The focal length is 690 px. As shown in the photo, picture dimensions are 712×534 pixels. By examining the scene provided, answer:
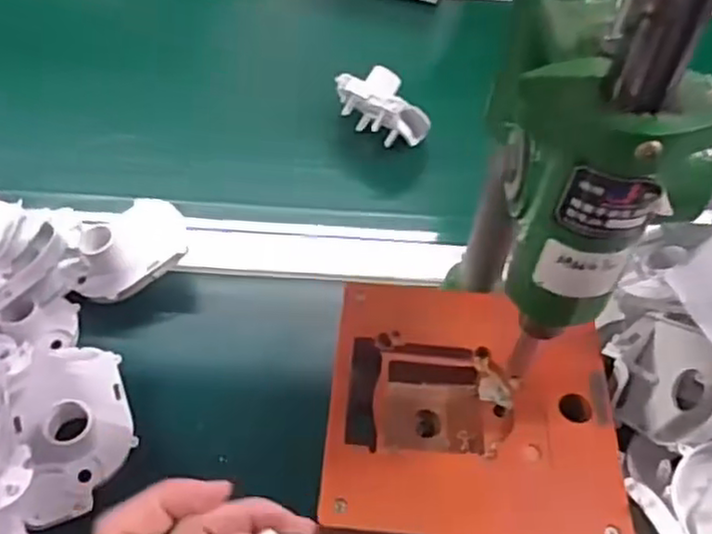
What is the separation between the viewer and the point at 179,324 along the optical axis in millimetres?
504

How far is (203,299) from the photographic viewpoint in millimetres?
522

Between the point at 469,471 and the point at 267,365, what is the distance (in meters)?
0.180

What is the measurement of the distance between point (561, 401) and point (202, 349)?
9.78 inches

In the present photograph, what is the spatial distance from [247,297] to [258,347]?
0.161 feet

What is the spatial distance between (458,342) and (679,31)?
0.774 ft

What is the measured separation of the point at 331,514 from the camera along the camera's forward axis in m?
0.328

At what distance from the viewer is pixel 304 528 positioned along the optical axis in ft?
0.842

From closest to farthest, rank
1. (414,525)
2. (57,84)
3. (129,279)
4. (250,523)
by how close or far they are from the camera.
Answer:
1. (250,523)
2. (414,525)
3. (129,279)
4. (57,84)

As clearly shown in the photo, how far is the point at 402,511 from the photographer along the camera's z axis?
339mm

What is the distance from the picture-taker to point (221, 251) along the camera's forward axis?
50.5 centimetres

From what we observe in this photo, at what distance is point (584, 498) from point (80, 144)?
3.179ft

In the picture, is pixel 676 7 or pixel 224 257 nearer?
pixel 676 7

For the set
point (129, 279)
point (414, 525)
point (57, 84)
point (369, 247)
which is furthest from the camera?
point (57, 84)

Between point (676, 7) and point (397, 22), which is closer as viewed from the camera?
point (676, 7)

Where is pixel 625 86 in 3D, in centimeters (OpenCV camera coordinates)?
(8.6, -5.8, 22.2)

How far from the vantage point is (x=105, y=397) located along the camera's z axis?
0.420m

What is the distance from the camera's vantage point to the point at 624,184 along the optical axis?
0.230 meters

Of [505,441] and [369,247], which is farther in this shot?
[369,247]

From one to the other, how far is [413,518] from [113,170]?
913 mm

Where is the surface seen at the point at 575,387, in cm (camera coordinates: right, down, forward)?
(12.0, 6.6, 37.9)

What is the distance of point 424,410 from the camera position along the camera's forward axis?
0.403 m

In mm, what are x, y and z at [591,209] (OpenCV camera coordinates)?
(82, -20, 240)
